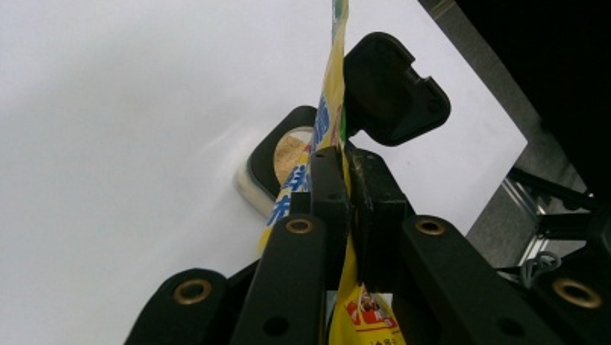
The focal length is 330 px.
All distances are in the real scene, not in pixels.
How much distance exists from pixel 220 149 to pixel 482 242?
1.31 metres

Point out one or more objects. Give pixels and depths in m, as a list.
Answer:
- small round black-rimmed container [282, 161]: 0.242 m

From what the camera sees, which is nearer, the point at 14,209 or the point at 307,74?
the point at 14,209

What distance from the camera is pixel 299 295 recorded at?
2.16 inches

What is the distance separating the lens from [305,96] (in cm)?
34.3

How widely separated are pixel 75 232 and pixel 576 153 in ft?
5.34

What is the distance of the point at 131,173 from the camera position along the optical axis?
0.28 meters

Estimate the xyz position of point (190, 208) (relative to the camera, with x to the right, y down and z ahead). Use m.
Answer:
(-0.100, 0.031, 0.287)

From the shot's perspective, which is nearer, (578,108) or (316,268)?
(316,268)

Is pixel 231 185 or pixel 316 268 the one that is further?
pixel 231 185

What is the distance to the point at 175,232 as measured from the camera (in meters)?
0.28

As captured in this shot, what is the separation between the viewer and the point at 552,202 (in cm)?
145.6

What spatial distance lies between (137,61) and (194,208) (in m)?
0.14

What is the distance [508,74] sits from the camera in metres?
1.35

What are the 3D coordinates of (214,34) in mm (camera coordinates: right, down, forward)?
(-88, -135, 319)

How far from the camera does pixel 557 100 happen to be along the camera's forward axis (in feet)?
3.88

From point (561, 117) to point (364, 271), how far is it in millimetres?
1499

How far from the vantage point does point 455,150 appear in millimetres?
403
